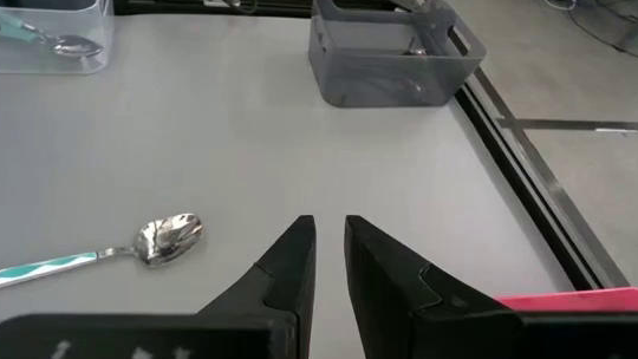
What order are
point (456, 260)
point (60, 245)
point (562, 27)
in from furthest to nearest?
point (562, 27)
point (456, 260)
point (60, 245)

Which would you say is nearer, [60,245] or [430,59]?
[60,245]

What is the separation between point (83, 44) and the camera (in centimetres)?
40.7

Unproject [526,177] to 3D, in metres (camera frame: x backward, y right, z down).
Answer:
(-0.440, 0.233, -0.002)

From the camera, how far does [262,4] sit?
56.3cm

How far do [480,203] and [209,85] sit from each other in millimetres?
334

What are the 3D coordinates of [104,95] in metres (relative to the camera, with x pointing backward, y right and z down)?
(-0.407, -0.237, -0.093)

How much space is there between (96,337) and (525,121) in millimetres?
2219

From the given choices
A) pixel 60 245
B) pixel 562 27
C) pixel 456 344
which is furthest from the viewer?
pixel 562 27

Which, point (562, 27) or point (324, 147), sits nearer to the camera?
point (324, 147)

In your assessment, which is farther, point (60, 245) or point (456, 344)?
point (60, 245)

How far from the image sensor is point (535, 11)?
2786 mm

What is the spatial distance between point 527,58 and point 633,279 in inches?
55.53

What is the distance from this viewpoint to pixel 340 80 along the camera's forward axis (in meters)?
0.44

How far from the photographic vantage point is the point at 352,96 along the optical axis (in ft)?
1.50

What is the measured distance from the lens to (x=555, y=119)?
6.623 ft

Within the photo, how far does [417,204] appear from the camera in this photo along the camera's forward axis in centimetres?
40.1

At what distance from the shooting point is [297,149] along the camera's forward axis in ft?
1.36

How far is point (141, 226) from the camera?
0.32 meters

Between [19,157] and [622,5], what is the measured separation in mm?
3861

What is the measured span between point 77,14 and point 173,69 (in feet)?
0.37

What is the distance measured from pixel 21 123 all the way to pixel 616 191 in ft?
7.06

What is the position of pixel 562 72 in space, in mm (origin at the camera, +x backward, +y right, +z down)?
(-2329, 1464, -644)
